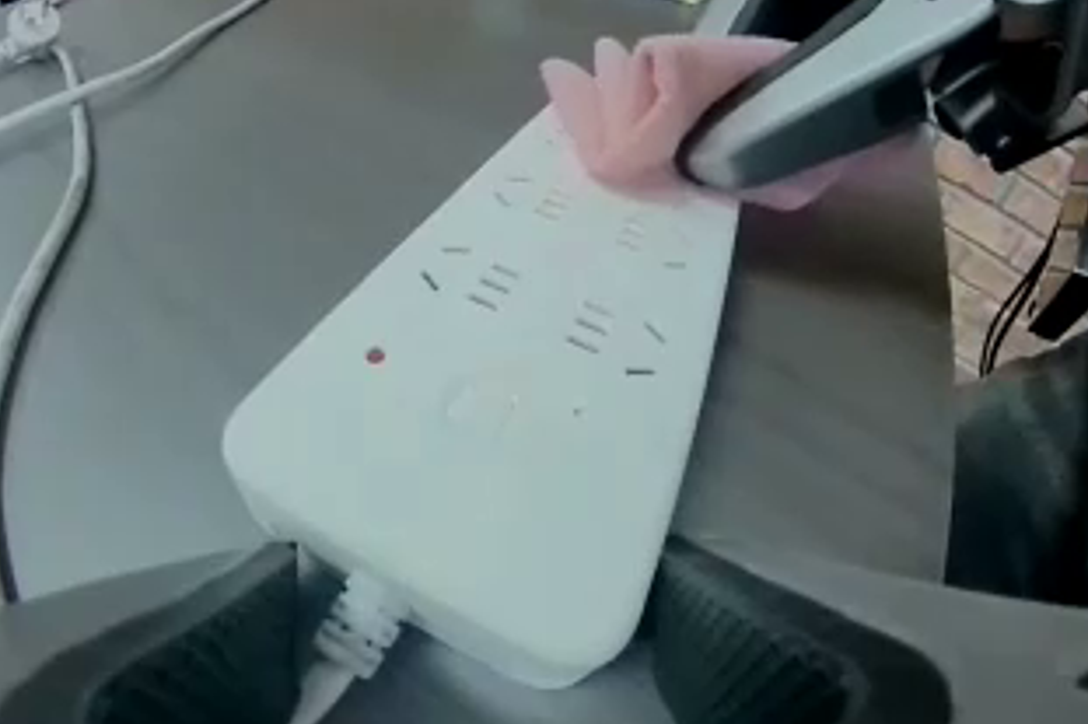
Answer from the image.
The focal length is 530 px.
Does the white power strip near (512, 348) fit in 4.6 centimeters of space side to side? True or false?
False
